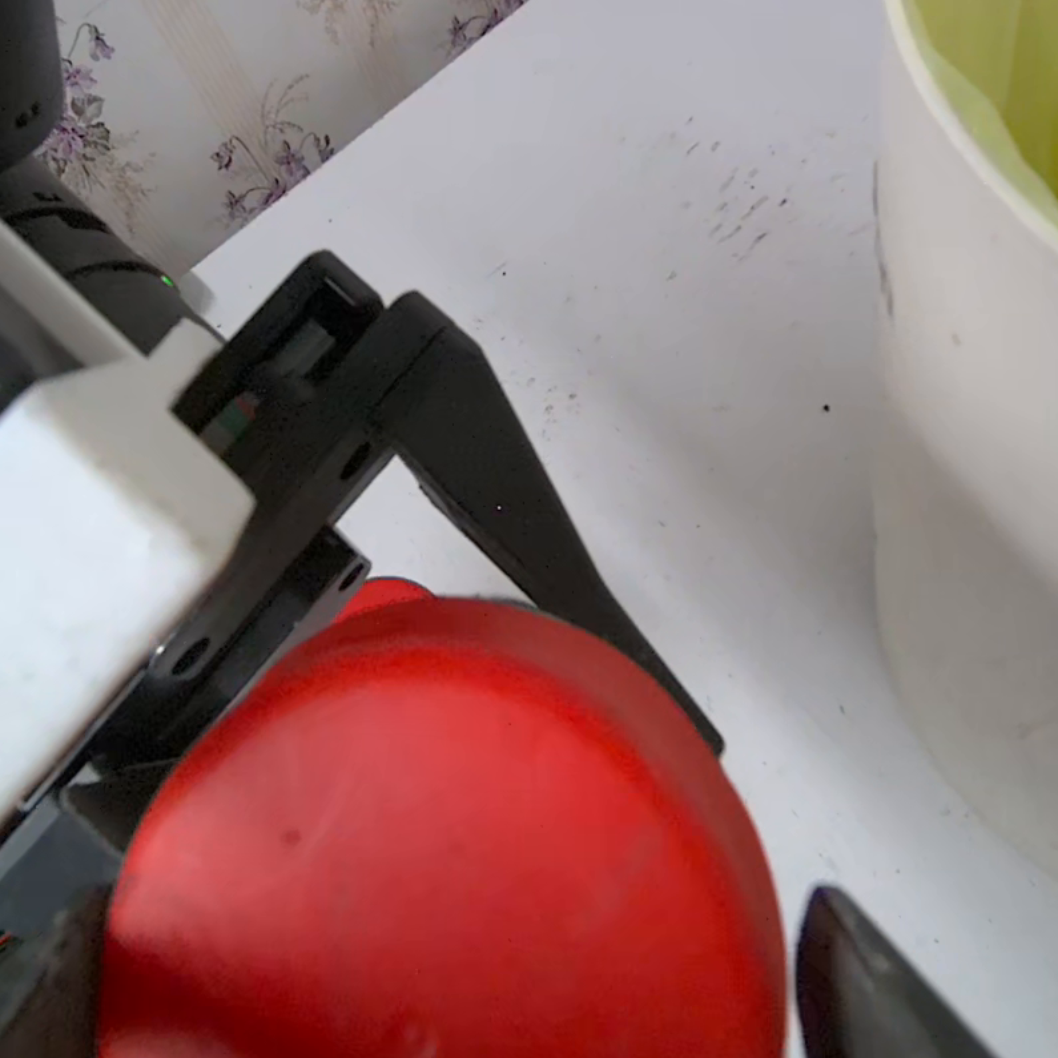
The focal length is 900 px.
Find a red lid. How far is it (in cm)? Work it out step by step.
Location: (442, 966)
Endpoints: (109, 914), (777, 914)
Apparent size = 777 − 109 = 668 px
True size ≈ 6.4 cm
Depth = focal length × true size ÷ apparent size = 900 × 6.4 ÷ 668 = 8.6 cm
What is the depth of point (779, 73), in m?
0.58
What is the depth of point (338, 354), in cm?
15.6
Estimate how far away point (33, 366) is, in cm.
7.6
